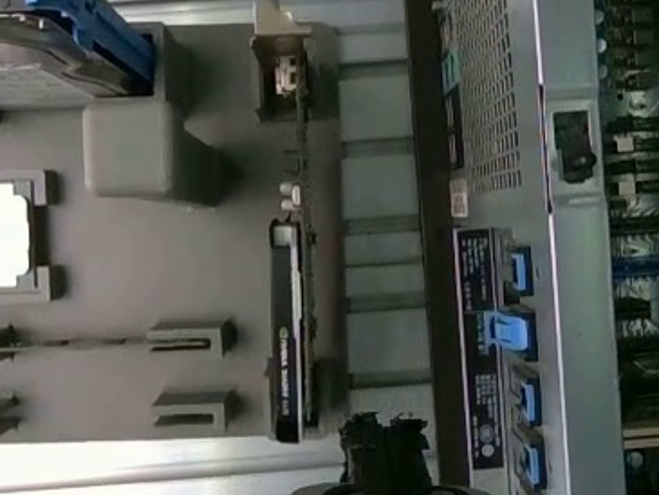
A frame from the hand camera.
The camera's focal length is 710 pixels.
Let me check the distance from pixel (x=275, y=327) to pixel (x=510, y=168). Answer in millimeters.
114 mm.
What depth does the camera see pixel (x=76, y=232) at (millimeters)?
360 mm.
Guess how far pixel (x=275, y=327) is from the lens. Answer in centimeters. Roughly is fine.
29 cm.
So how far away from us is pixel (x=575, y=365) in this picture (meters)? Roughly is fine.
0.20 m.
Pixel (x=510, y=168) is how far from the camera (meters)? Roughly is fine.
0.23 m.
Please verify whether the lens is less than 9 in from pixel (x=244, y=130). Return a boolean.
False
